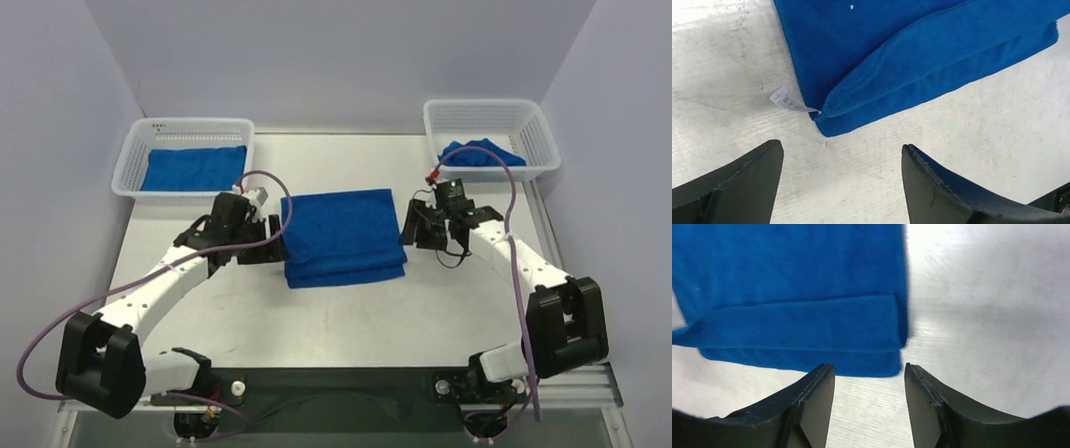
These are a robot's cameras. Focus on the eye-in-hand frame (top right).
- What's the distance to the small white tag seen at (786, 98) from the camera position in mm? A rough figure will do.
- roughly 231 mm
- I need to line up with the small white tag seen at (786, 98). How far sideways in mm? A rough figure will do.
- left by 46 mm
